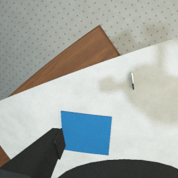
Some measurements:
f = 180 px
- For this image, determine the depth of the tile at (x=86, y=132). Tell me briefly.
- The scene depth at the tile at (x=86, y=132) is 38.5 cm.
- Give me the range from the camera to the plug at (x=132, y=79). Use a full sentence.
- From the look of it, the plug at (x=132, y=79) is 32.0 cm from the camera.
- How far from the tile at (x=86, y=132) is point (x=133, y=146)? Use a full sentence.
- Taking depth into account, point (x=133, y=146) and the tile at (x=86, y=132) are 10.9 cm apart.
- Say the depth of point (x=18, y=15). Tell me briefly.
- Point (x=18, y=15) lies at roughly 123.3 cm from the camera.
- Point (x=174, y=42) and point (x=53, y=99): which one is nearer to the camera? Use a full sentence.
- In this photo, of point (x=174, y=42) and point (x=53, y=99), the one closer to the camera is point (x=174, y=42).
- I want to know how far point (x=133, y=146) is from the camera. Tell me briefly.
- Point (x=133, y=146) is at a depth of 38.7 cm.
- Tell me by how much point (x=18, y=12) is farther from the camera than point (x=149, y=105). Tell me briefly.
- Relative to point (x=149, y=105), point (x=18, y=12) is further back by 88.4 cm.
